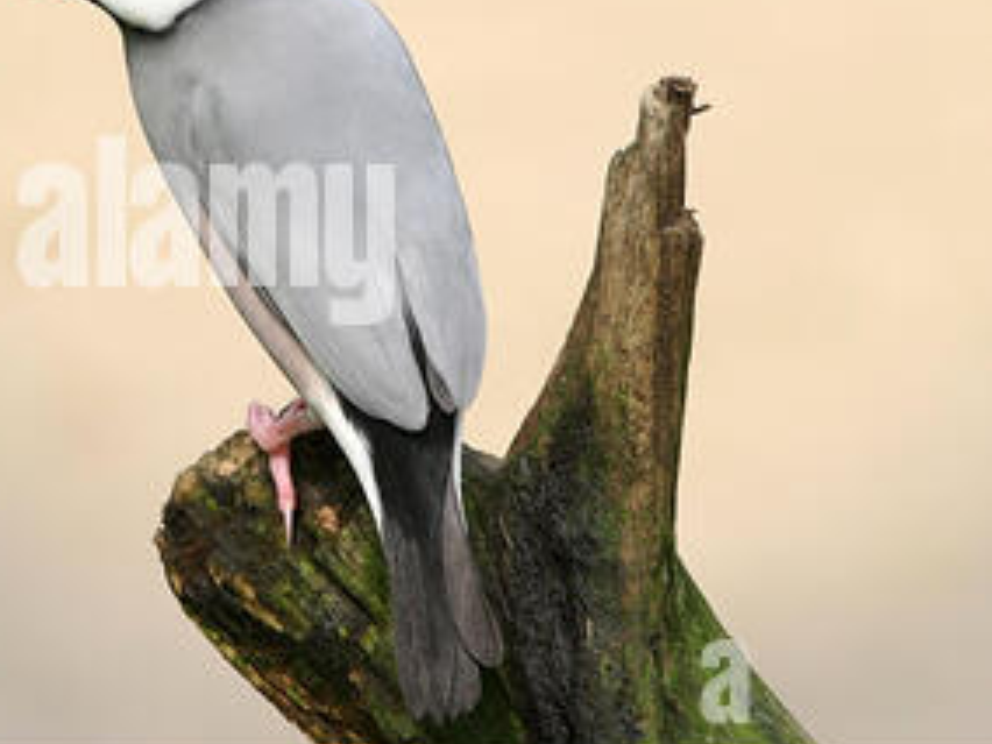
The camera depth at the gray bird is 0.449 metres.
The picture puts the weathered wood at a depth of 0.454 metres.
The range from the camera to the point at 333,539 is 0.453 metres.
Seen from the camera, the point at 560,606 lies at a depth of 0.449 metres.
As far as I can tell, the point at 417,525 is 0.425 metres from the camera.
The range from the camera to the point at 351,403 is 0.432 metres.
